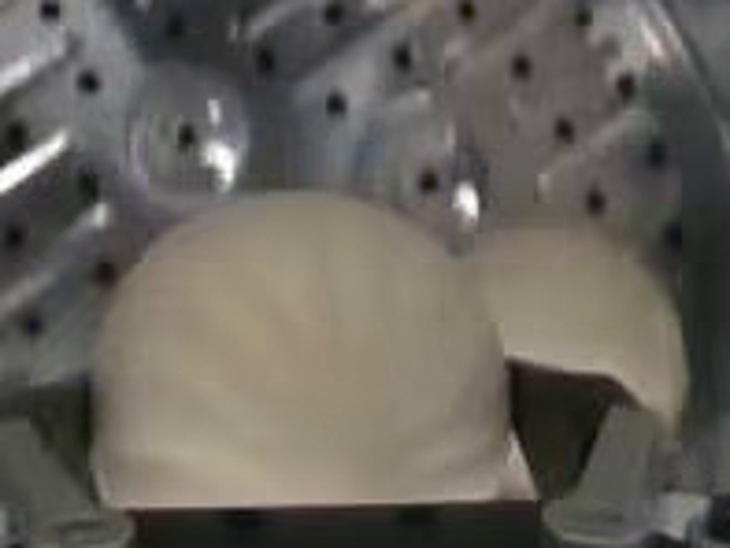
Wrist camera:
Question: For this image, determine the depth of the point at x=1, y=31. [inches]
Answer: Roughly 13.1 inches from the viewpoint.

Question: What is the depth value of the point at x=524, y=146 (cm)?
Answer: About 36.4 centimetres from the camera.

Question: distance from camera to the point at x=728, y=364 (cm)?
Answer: It's 35.5 centimetres away.

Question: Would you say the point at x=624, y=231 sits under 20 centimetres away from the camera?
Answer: No.

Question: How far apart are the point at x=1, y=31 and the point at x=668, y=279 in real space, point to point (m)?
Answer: Roughly 0.207 metres.

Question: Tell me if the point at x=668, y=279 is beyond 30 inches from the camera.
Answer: No.

